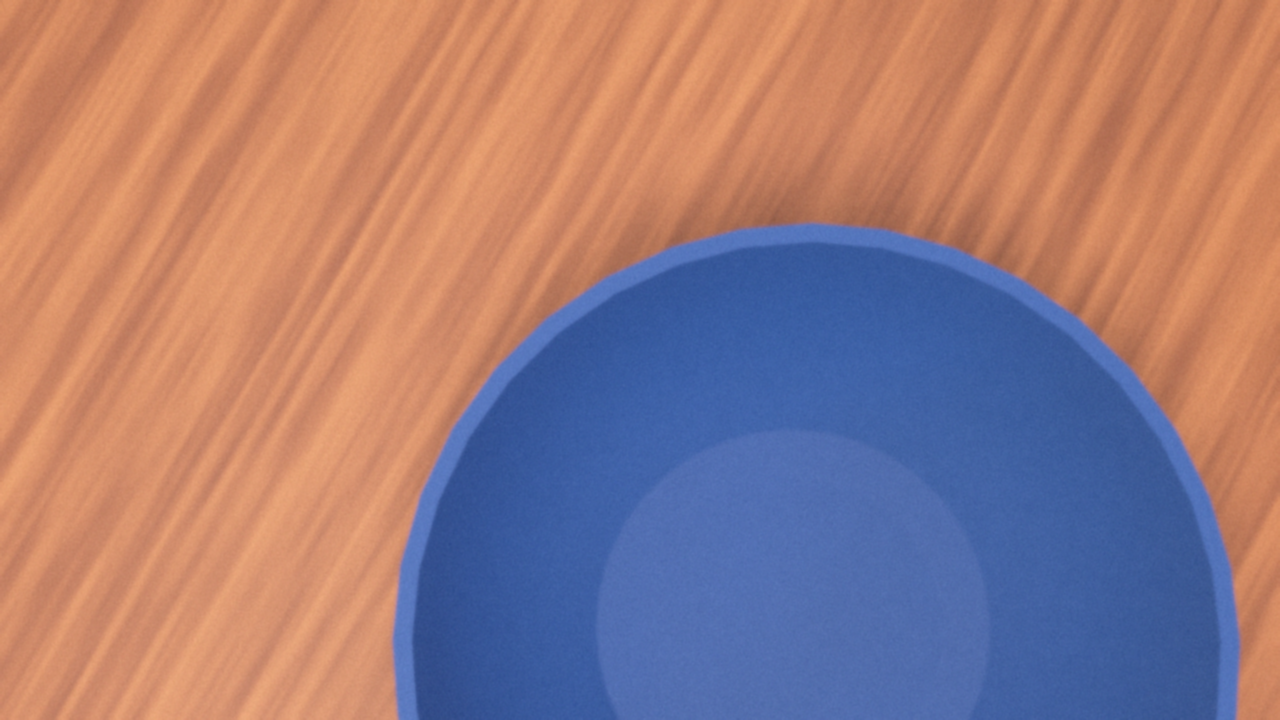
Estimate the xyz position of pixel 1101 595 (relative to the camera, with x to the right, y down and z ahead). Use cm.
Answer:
(7.8, 4.0, 26.5)

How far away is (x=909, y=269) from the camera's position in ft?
0.829

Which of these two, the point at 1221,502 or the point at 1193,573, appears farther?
the point at 1221,502

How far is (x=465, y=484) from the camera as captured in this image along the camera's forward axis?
9.86 inches

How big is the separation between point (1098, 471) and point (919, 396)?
33mm

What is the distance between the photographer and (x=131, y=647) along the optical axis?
0.282 meters

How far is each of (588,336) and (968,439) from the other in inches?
2.80

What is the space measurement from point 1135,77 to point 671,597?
13.0 cm

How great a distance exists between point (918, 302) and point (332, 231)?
0.355 ft

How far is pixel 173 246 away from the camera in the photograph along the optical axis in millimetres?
290

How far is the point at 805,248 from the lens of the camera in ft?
0.823

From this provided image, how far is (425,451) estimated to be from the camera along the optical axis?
0.939 ft

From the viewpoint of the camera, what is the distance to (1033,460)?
269mm

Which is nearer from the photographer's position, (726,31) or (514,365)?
(514,365)

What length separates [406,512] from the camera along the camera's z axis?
28.5 cm

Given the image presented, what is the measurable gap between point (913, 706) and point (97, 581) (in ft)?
0.485

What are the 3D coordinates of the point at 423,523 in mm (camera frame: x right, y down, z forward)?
(-34, 25, 244)

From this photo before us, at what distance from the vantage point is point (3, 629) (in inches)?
11.12

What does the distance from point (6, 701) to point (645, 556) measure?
0.117 meters

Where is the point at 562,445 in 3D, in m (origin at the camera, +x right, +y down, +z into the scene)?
(-0.013, 0.015, 0.267)
